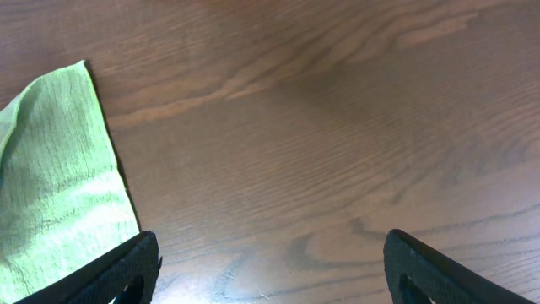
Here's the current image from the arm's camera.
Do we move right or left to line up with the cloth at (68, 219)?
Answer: left
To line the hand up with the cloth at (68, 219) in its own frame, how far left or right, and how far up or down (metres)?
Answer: left: 0.231 metres; down: 0.132 metres
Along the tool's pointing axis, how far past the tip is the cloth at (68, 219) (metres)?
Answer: ~0.179 metres
